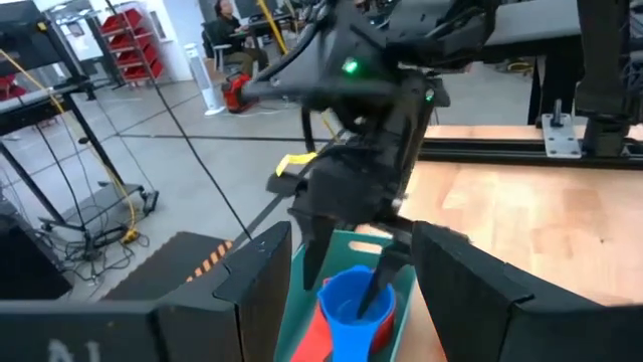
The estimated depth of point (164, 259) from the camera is 1.9 m.
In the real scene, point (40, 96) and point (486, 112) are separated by 3.2 m, point to point.
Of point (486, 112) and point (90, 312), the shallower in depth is point (90, 312).
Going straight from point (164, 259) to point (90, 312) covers 2.2 m.
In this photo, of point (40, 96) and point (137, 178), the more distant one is point (137, 178).
